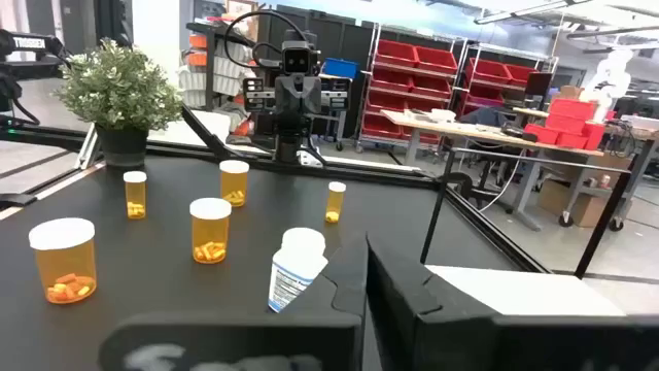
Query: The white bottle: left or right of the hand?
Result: left
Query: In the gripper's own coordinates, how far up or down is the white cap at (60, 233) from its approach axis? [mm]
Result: down 84
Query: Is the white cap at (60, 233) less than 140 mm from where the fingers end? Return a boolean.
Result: False
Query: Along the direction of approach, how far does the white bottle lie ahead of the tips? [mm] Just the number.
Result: 167
